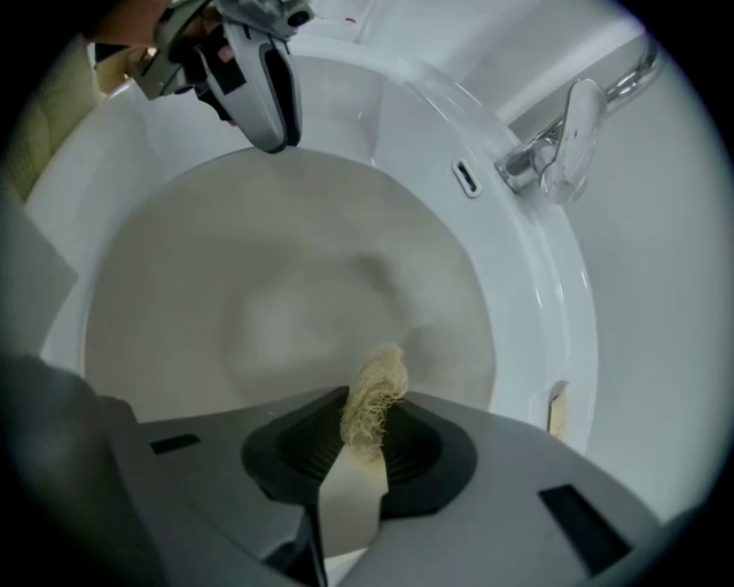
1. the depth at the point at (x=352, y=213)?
about 7 in
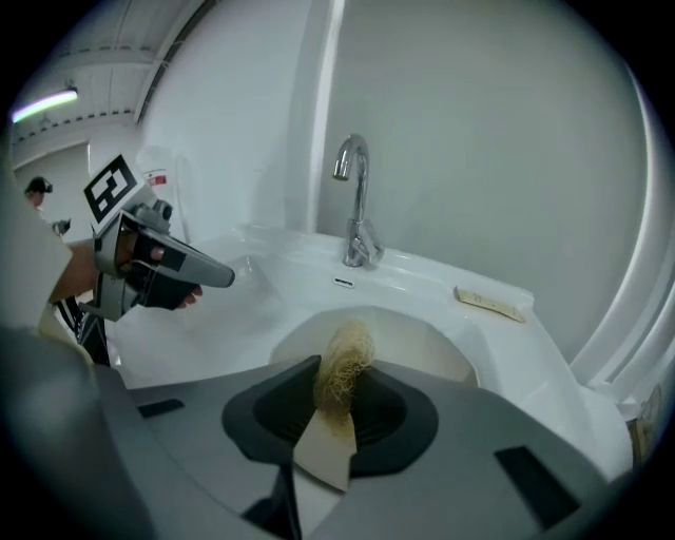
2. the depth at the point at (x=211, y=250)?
about 16 in
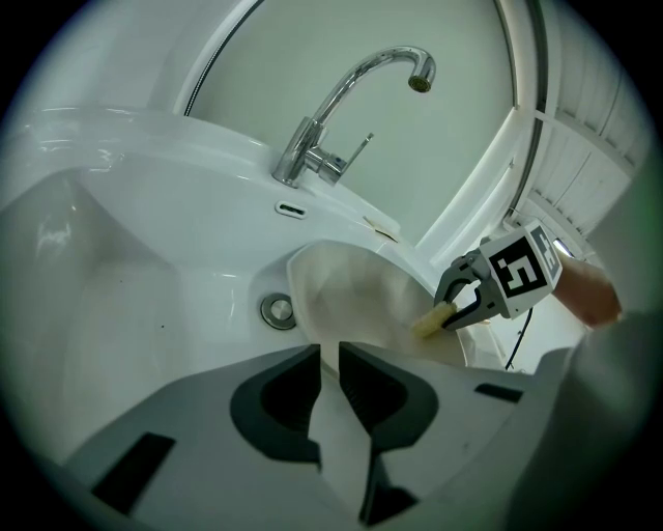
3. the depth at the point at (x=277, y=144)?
about 13 in
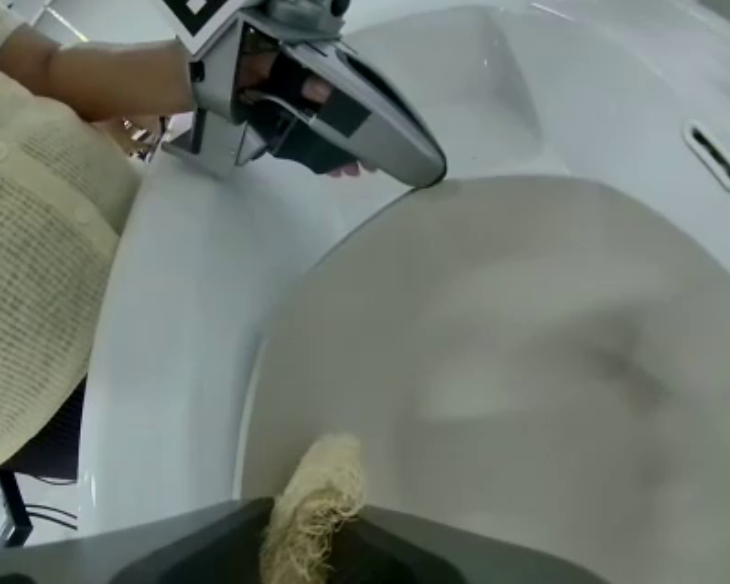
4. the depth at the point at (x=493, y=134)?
about 12 in
